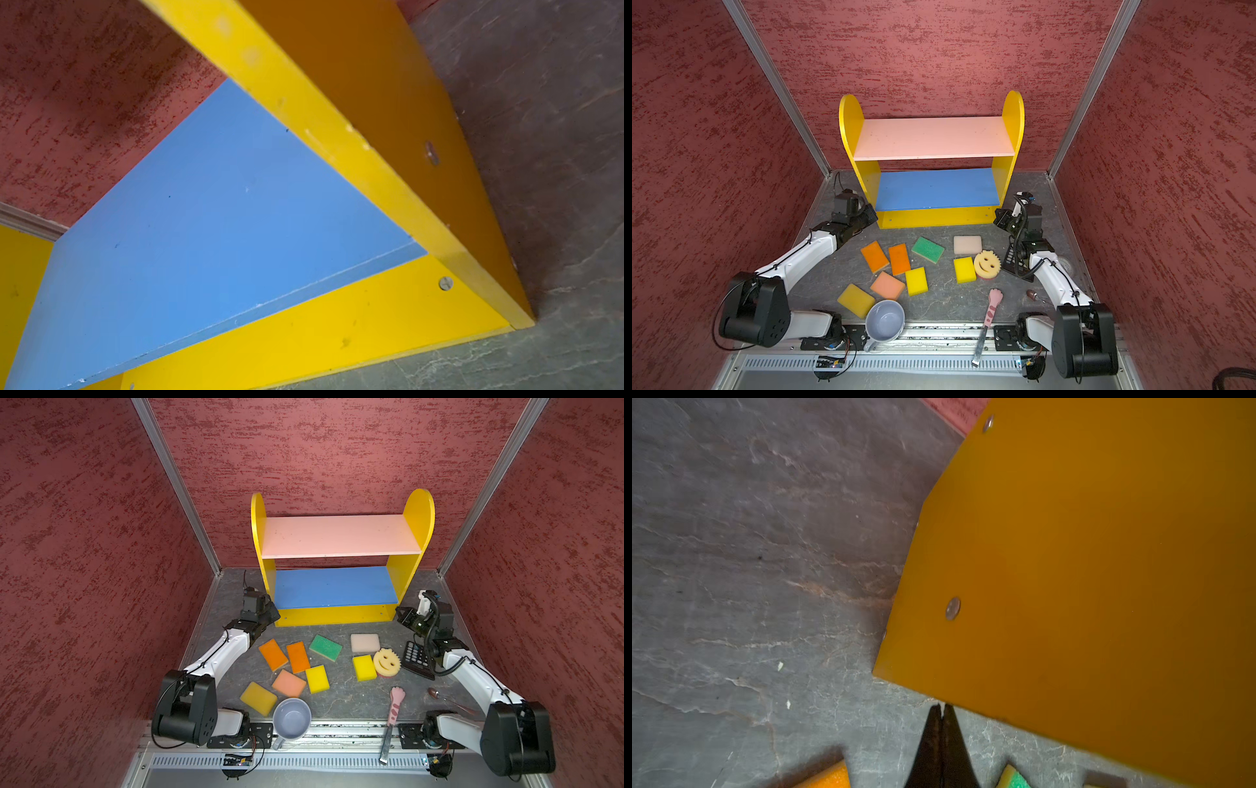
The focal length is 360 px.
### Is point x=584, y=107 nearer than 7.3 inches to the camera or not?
no

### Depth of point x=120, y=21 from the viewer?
17.0 inches

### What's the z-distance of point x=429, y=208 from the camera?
4.7 inches

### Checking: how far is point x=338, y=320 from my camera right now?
11.6 inches

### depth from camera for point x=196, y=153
11.5 inches

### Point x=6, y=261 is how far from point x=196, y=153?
13.2 inches

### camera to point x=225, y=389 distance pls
13.8 inches

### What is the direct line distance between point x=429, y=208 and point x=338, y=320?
7.9 inches

